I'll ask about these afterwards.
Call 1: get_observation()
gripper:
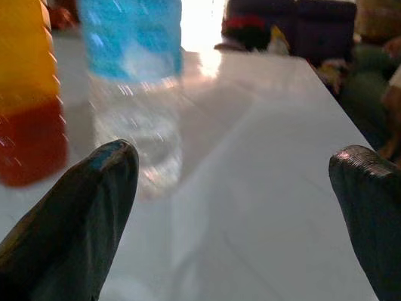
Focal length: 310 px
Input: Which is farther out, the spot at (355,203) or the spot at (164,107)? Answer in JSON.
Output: {"answer": "spot at (164,107)"}
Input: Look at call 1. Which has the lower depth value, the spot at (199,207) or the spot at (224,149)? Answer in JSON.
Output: {"answer": "spot at (199,207)"}
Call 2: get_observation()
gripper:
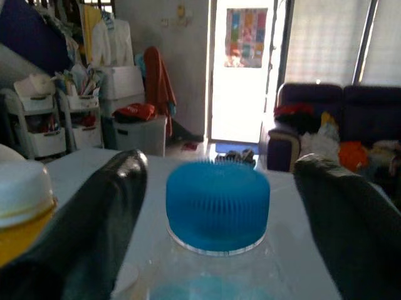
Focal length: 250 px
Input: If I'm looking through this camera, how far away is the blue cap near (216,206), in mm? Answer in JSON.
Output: {"answer_mm": 74}
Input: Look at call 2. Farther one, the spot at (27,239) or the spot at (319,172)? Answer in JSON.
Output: {"answer": "spot at (27,239)"}
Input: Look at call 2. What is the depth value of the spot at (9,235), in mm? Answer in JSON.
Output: {"answer_mm": 109}
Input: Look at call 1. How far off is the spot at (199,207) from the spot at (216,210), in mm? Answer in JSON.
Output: {"answer_mm": 13}
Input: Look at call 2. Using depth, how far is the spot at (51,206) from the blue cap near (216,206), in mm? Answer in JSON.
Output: {"answer_mm": 88}
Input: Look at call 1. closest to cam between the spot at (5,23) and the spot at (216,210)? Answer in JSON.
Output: {"answer": "spot at (5,23)"}
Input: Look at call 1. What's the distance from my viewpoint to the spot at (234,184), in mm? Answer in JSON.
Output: {"answer_mm": 262}
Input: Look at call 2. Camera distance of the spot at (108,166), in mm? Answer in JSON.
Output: {"answer_mm": 84}
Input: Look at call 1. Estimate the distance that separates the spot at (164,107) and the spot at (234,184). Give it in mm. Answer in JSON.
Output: {"answer_mm": 98}
